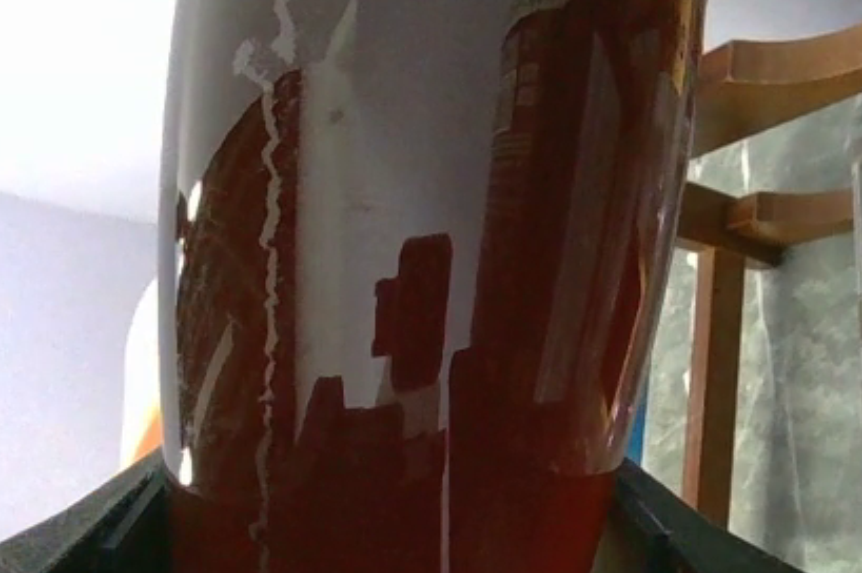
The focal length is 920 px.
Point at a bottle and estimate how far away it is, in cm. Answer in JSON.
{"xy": [431, 83], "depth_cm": 10.1}
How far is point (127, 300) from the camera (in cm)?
88.5
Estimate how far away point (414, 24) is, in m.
0.100
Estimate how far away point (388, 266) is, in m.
0.102
